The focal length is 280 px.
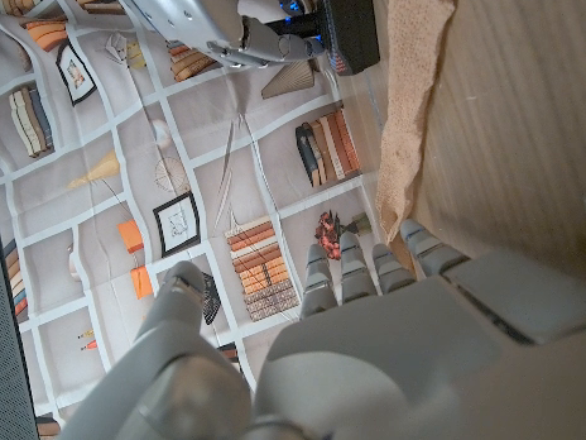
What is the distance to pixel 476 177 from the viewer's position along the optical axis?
0.14 meters

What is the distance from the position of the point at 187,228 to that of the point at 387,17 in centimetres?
54.5

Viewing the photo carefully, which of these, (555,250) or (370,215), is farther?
(370,215)

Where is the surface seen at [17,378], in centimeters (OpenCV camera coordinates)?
(-114.9, 61.3, 125.3)

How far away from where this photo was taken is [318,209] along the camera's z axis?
1.918 ft

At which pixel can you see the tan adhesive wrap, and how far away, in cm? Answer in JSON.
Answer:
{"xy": [412, 105], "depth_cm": 17.8}

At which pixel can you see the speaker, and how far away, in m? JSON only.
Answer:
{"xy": [349, 28], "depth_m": 0.239}

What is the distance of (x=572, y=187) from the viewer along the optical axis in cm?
8.0

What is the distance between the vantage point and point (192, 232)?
24.71 inches

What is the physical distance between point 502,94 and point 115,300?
75.6cm

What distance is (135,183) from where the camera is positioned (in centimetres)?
64.8

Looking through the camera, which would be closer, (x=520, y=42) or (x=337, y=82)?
(x=520, y=42)

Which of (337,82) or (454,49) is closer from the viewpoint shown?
(454,49)

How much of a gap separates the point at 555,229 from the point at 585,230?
12mm

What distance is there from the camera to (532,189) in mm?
98

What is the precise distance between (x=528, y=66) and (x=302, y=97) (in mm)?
544

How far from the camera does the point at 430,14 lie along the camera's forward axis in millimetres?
129

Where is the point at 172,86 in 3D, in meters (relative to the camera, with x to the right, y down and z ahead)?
(-0.258, -0.264, 0.634)

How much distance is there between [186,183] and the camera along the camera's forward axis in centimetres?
64.0
